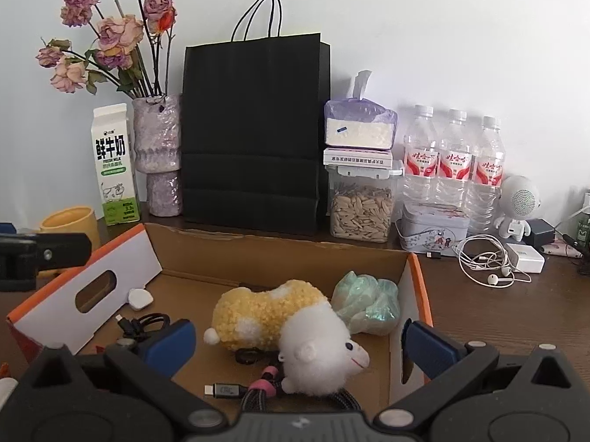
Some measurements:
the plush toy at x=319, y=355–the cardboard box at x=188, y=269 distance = 24.4 cm
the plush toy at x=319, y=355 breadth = 5.7 cm
